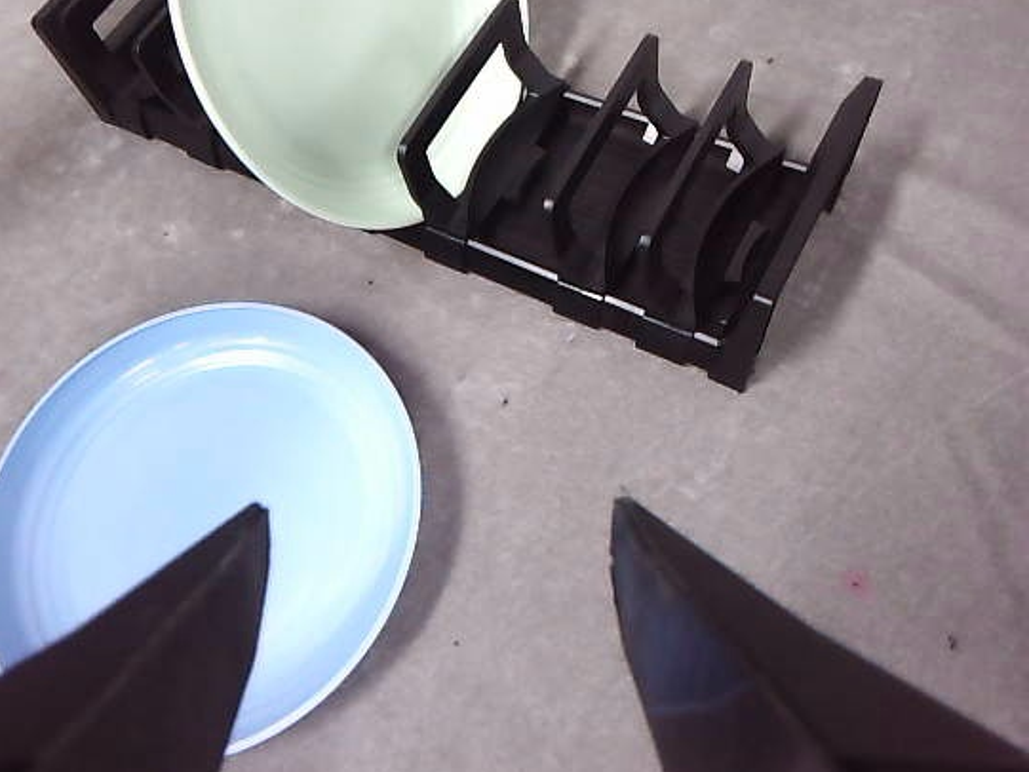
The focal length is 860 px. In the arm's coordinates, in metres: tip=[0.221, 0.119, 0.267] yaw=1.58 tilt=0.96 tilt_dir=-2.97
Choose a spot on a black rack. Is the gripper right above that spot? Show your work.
Black rack: pixel (649, 232)
Spot straight below the gripper: (567, 745)
Offset right in the picture ≈ 0.051 m
Offset up in the picture ≈ 0.171 m
Picture right, in the arm's axes = (cos(yaw), sin(yaw)) = (cos(1.58), sin(1.58)) = (-0.009, 1.000)
Picture up, in the arm's axes = (-sin(yaw), cos(yaw)) = (-1.000, -0.009)
Move = offset right × picture right + offset up × picture up = 0.051 × (-0.009, 1.000) + 0.171 × (-1.000, -0.009) = (-0.171, 0.049) m
Target = tip + move = (0.221, 0.119) + (-0.171, 0.049) = (0.050, 0.168) m
Distance to move = √((-0.171)² + 0.049²) = 0.178 m
Lined up (within 0.02 m)? 0.178 ≥ 0.02, so no
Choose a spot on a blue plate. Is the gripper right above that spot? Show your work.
Blue plate: pixel (191, 508)
Spot straight below the gripper: (567, 745)
Offset right in the picture ≈ -0.161 m
Offset up in the picture ≈ 0.096 m
Picture right, in the arm's axes = (cos(yaw), sin(yaw)) = (cos(1.58), sin(1.58)) = (-0.009, 1.000)
Picture up, in the arm's axes = (-sin(yaw), cos(yaw)) = (-1.000, -0.009)
Move = offset right × picture right + offset up × picture up = -0.161 × (-0.009, 1.000) + 0.096 × (-1.000, -0.009) = (-0.095, -0.162) m
Target = tip + move = (0.221, 0.119) + (-0.095, -0.162) = (0.126, -0.043) m
Distance to move = √((-0.095)² + (-0.162)²) = 0.188 m
Lined up (within 0.02 m)? 0.188 ≥ 0.02, so no
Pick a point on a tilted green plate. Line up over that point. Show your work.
Tilted green plate: pixel (337, 35)
Spot straight below the gripper: (567, 745)
Offset right in the picture ≈ -0.078 m
Offset up in the picture ≈ 0.290 m
Picture right, in the arm's axes = (cos(yaw), sin(yaw)) = (cos(1.58), sin(1.58)) = (-0.009, 1.000)
Picture up, in the arm's axes = (-sin(yaw), cos(yaw)) = (-1.000, -0.009)
Move = offset right × picture right + offset up × picture up = -0.078 × (-0.009, 1.000) + 0.290 × (-1.000, -0.009) = (-0.289, -0.081) m
Target = tip + move = (0.221, 0.119) + (-0.289, -0.081) = (-0.068, 0.038) m
Distance to move = √((-0.289)² + (-0.081)²) = 0.300 m
Lined up before moving (within 0.02 m)? 0.300 ≥ 0.02, so no
